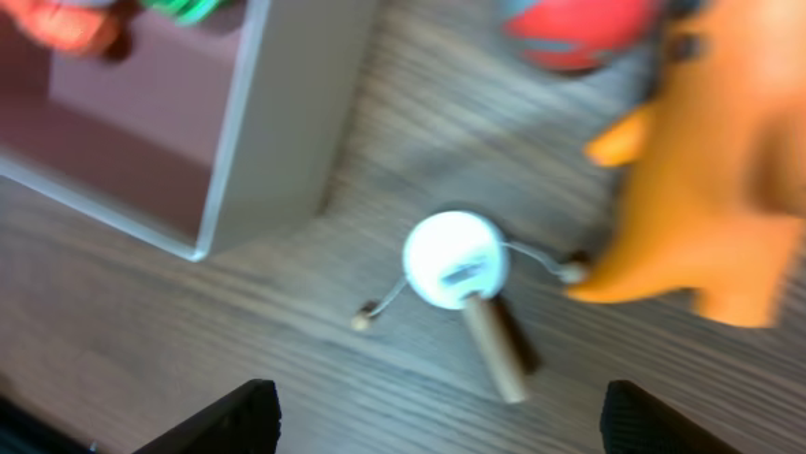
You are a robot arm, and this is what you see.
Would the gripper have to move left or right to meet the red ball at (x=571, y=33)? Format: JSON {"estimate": "right"}
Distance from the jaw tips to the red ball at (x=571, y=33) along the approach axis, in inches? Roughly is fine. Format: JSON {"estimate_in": 4}
